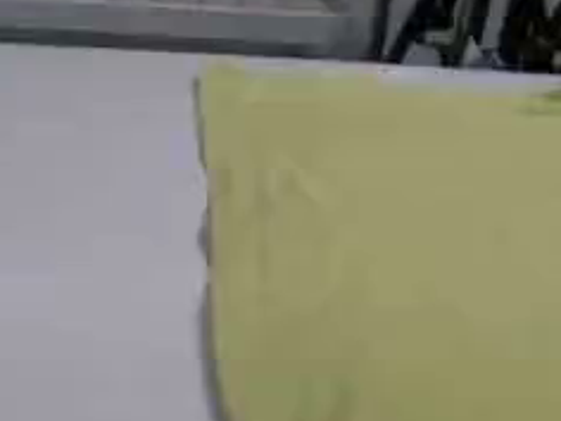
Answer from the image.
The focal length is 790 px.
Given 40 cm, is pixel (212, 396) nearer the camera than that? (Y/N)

Y

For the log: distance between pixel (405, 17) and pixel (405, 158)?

103.7 cm

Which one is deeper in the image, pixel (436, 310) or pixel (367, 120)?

Pixel (367, 120)

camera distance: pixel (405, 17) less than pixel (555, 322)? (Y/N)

N

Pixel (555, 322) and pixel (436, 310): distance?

4.8 cm

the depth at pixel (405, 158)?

46.0 cm

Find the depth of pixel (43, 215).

34.6 cm

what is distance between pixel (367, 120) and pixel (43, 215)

23.9 cm

